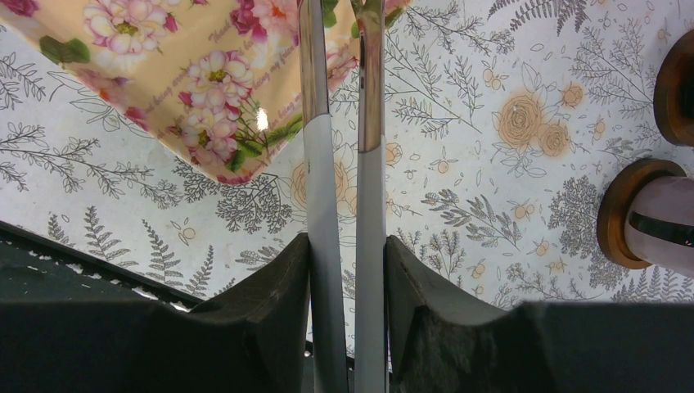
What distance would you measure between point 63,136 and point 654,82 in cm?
46.1

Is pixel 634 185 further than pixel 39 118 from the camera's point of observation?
Yes

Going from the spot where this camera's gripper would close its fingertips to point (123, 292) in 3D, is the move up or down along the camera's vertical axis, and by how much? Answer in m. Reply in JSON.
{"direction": "down", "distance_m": 0.040}

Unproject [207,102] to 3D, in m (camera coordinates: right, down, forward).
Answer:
(-0.086, -0.059, 0.212)

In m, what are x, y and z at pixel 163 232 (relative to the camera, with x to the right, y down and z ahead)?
(-0.119, 0.020, 0.224)

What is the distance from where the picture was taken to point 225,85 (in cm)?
21.3

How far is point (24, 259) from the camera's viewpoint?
20.4 cm

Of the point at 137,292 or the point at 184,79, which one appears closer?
the point at 184,79

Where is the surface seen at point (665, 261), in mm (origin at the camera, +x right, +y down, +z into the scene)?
(275, 53, 305)

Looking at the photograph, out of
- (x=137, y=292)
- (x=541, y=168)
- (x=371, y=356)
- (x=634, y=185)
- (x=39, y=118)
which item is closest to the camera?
(x=371, y=356)

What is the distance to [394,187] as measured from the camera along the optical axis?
0.867 feet

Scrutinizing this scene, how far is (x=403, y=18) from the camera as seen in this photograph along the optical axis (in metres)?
0.240

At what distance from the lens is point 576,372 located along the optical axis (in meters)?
0.030

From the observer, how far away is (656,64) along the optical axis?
0.315m

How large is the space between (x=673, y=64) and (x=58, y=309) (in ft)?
1.439

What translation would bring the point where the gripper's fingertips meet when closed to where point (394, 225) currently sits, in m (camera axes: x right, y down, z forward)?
(0.035, 0.001, 0.122)

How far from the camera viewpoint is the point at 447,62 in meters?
0.256

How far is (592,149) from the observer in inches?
12.35

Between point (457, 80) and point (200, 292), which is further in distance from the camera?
point (457, 80)

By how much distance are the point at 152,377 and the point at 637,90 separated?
1.347ft

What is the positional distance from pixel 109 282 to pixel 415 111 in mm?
232

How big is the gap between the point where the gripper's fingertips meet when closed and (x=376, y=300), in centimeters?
3.1

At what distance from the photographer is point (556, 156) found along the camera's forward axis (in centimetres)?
30.4

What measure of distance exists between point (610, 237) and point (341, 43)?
30.1 centimetres

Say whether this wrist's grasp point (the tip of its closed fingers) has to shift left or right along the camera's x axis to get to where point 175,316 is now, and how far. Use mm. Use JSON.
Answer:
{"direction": "left", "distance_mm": 19}

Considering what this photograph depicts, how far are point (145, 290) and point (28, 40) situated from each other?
149 millimetres

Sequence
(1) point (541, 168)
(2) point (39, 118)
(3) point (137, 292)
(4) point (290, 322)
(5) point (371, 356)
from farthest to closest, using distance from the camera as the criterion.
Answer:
(1) point (541, 168), (3) point (137, 292), (2) point (39, 118), (5) point (371, 356), (4) point (290, 322)
